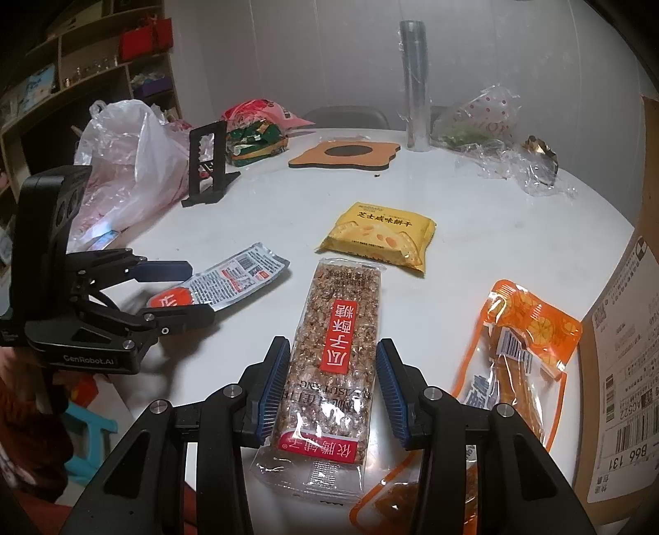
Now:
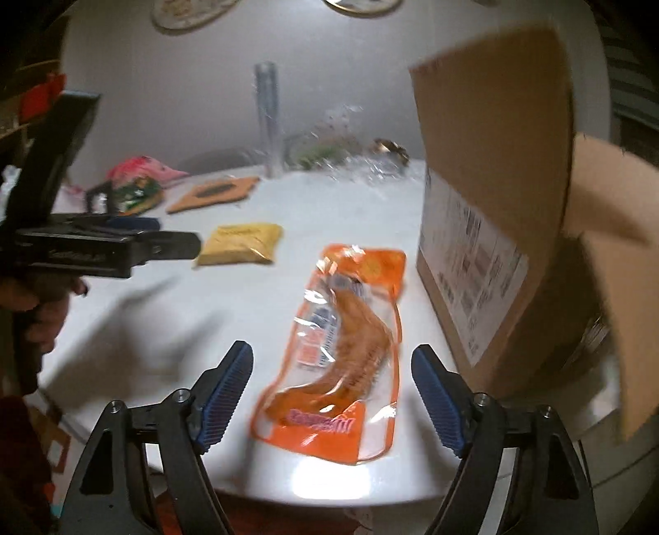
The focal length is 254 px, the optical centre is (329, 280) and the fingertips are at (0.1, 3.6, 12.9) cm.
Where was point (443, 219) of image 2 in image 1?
[642, 319]
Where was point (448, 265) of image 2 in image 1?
[625, 379]
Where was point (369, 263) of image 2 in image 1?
[540, 322]
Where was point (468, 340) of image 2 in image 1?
[601, 475]
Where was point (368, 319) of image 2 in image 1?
[528, 412]
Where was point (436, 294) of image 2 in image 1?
[593, 397]
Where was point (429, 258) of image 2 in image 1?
[603, 348]
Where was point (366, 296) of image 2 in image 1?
[532, 375]
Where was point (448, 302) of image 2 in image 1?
[604, 418]
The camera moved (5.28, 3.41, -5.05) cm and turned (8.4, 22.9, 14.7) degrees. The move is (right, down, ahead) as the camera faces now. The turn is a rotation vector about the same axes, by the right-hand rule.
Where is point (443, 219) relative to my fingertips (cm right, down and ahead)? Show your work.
Same point in image 1: (642, 319)
Lens distortion: too large to triangulate
Depth ≈ 14.7 cm
Right of the camera ≈ 7.2 cm
Down from the camera ≈ -3.9 cm
Offset = (right, down, depth) − fingertips = (7.2, -3.9, 14.7) − (0.1, 3.6, 12.9) = (7.1, -7.5, 1.8) cm
Would the fingertips close on that exact spot? no
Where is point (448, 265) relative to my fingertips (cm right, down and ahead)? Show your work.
Same point in image 1: (625, 379)
Lens distortion: significant, but it mostly cancels in the depth
With the camera's turn undone = (625, 379) rotated by (-8.4, -22.9, -14.7) degrees = (476, 339)
Parallax in y = 339 − 265 = 74 px
Pixels from centre = 339 − 280 = 59 px
Depth = (focal length × move down − pixels from centre × move ahead) / parallax = (254 × 3.41 − 59 × (-5.05)) / 74 = (866.14 − (-297.95)) / 74 = 1164.09 / 74 = 15.7 cm
Right of the camera ≈ 8.0 cm
Down from the camera ≈ -1.0 cm
Offset = (right, down, depth) − fingertips = (8.0, -1.0, 15.7) − (0.1, 3.6, 12.9) = (7.9, -4.6, 2.8) cm
Would the fingertips close on that exact spot? no
